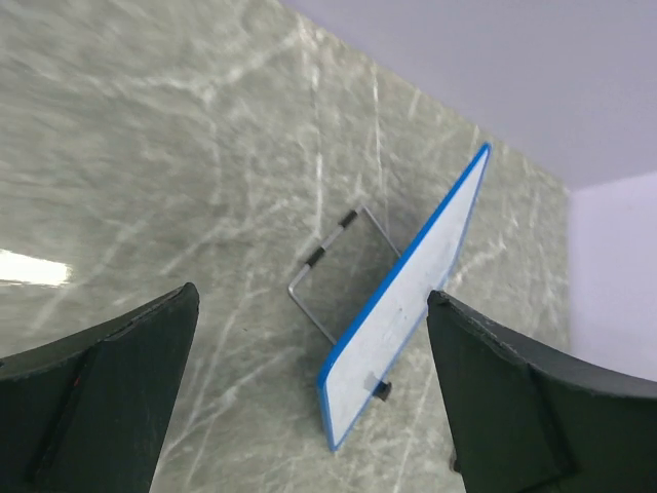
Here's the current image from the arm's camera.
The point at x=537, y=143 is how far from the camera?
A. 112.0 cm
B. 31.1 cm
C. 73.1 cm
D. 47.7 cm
C
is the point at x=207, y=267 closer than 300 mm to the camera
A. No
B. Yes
A
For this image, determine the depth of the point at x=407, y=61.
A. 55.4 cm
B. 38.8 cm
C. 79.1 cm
A
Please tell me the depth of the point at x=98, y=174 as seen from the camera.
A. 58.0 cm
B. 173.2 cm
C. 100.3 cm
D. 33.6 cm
D
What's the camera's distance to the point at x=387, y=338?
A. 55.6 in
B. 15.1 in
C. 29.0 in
B
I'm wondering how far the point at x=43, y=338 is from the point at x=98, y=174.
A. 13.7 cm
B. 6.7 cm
A
